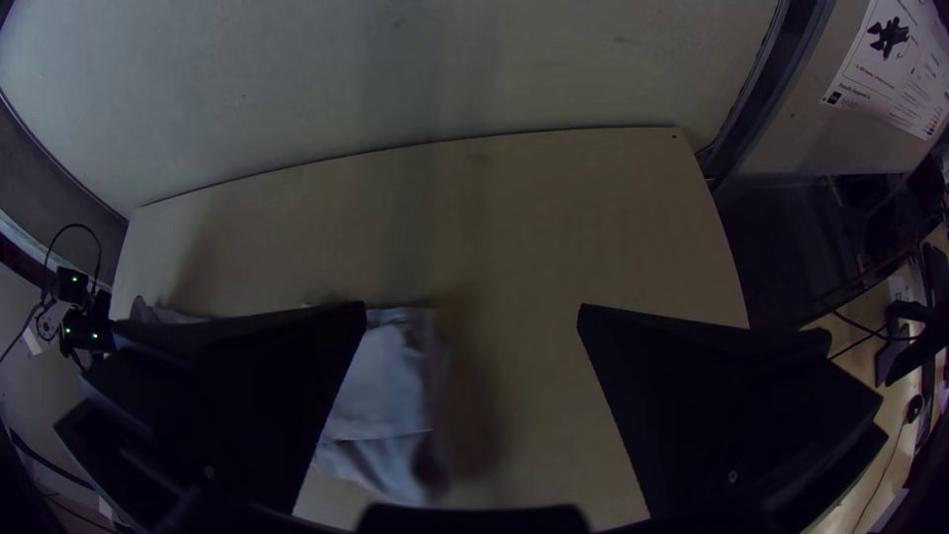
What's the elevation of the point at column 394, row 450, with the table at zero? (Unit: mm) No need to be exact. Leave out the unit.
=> 20
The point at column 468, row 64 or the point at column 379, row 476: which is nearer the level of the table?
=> point at column 379, row 476
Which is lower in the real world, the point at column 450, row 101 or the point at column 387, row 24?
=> point at column 450, row 101
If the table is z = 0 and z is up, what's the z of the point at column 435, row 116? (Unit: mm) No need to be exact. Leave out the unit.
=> 35
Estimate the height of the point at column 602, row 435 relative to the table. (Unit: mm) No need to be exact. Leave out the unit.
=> 0
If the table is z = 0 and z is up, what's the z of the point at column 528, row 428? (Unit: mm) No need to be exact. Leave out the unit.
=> 0
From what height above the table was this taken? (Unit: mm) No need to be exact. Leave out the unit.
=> 359
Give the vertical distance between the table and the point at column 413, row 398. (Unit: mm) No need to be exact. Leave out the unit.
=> 26
